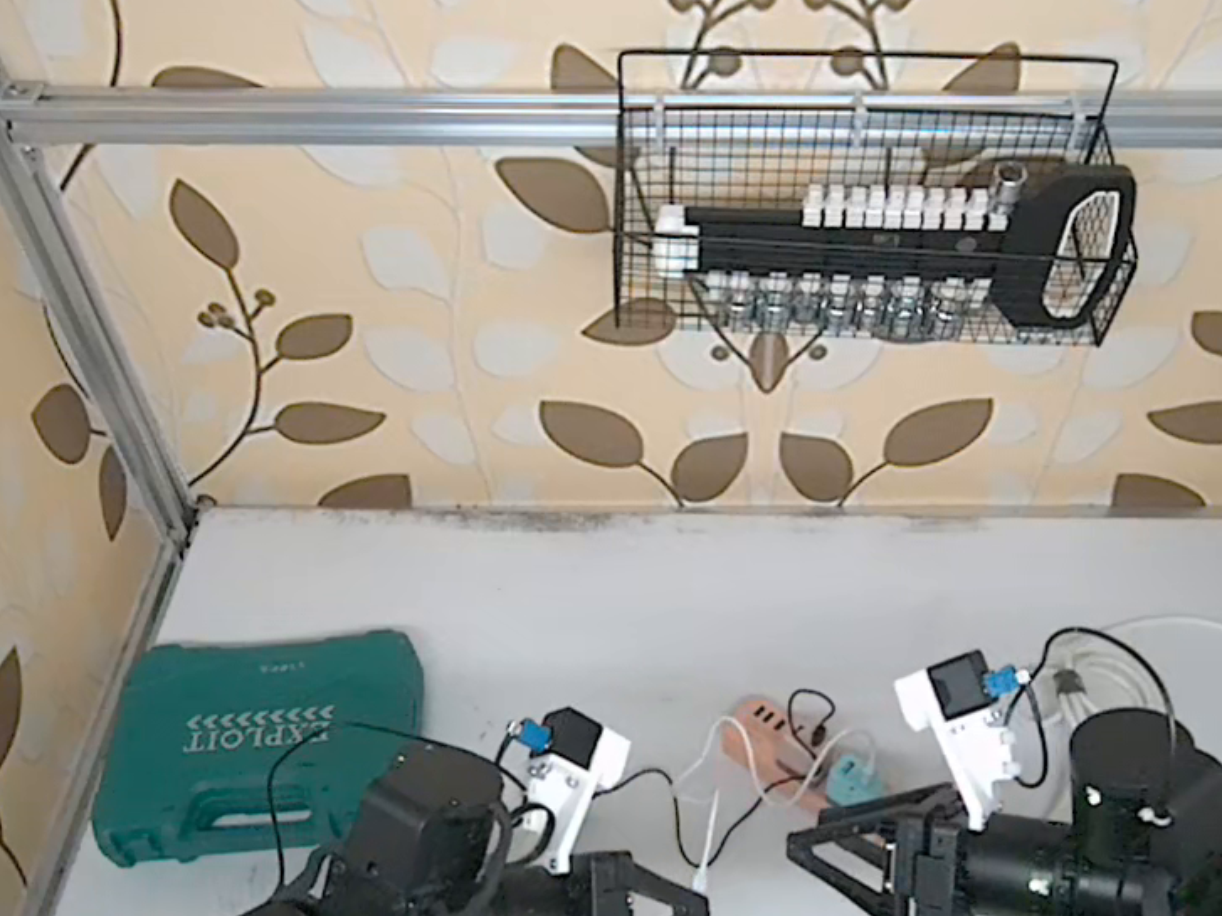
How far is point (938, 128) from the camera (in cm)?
92.2
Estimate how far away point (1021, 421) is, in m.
1.18
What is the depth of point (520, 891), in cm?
63.9
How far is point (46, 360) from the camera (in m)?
1.07
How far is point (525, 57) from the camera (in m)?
0.92
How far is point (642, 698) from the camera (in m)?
1.09
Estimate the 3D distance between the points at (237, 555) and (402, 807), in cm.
76.0
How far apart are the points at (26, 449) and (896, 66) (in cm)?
76.5
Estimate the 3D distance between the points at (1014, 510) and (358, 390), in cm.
65.0
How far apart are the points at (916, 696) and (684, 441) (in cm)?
59.4
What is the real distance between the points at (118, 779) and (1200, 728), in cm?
89.3
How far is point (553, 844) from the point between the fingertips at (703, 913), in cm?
11.2
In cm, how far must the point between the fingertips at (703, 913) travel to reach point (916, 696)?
18.2
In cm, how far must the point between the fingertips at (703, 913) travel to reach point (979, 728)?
19.5
